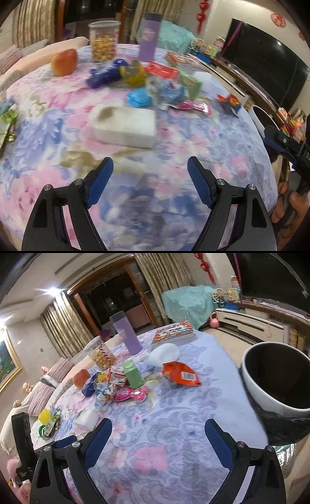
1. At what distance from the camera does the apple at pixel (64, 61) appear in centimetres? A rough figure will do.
around 23 cm
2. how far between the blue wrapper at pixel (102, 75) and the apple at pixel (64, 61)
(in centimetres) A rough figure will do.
around 16 cm
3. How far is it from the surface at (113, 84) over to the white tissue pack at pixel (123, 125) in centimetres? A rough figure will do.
around 14 cm
